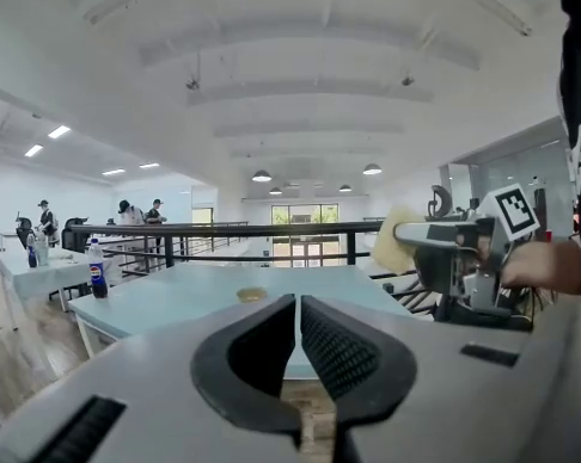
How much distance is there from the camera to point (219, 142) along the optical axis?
522.0 centimetres

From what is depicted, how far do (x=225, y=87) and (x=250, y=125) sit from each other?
5.528 feet

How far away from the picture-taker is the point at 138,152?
96.32 inches

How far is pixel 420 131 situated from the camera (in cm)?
384.1

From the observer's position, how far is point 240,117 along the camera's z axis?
13.789 feet

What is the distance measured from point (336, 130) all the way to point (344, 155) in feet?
5.204

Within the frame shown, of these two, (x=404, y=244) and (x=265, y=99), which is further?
(x=265, y=99)

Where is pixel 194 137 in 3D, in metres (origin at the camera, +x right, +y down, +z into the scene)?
(-2.498, -2.340, 3.949)

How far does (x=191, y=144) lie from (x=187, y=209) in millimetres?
2487

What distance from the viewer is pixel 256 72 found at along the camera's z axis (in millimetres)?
2629

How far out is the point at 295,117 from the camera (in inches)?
170.16

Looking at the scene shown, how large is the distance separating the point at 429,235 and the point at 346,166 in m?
7.498

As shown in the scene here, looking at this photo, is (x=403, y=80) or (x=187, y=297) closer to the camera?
(x=187, y=297)

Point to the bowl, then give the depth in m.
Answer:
(254, 295), 0.628 m

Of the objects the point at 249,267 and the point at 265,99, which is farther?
the point at 265,99

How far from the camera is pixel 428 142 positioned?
3.661m

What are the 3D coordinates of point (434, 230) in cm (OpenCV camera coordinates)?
(16.9, 0.4, 18.0)

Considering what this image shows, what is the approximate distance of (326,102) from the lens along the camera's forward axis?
3.593 m
